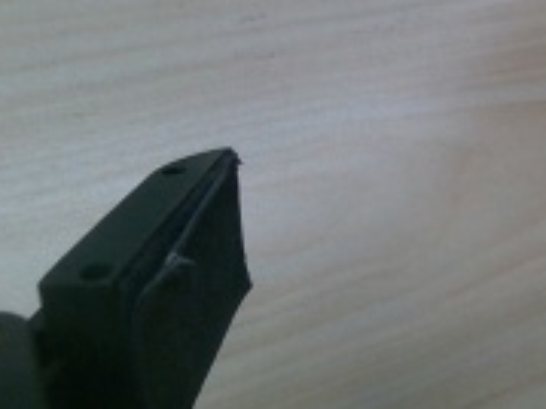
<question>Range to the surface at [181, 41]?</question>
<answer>approximately 0.172 m</answer>
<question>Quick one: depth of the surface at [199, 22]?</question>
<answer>approximately 0.173 m</answer>
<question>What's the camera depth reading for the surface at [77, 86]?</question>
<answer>approximately 0.169 m</answer>
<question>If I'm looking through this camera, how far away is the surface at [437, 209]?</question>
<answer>approximately 0.169 m</answer>
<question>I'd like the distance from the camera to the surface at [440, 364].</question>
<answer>approximately 0.164 m</answer>
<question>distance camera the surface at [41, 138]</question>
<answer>approximately 0.167 m</answer>
